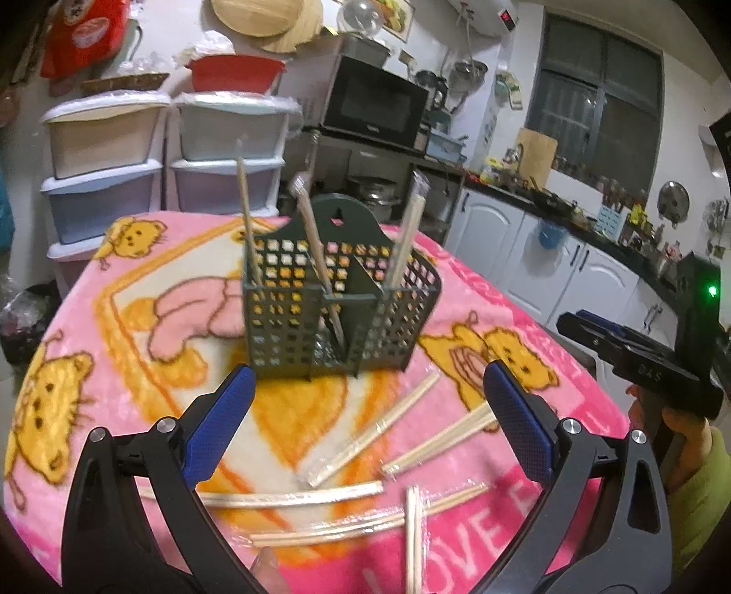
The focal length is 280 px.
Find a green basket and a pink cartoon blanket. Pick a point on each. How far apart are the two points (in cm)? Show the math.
Green basket: at (290, 339), depth ≈ 23.6 cm
Pink cartoon blanket: at (145, 335), depth ≈ 24.4 cm
Gap across the image ≈ 18.2 cm
Depth gap = 24.4 − 23.6 = 0.8 cm
Total distance = √(gap across the image² + depth gap²) = √(18.2² + 0.8²) = 18.2 cm
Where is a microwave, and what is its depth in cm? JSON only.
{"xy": [348, 95], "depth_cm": 72.2}
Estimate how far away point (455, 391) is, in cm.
29.3
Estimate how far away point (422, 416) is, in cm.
25.6
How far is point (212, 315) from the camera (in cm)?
30.6
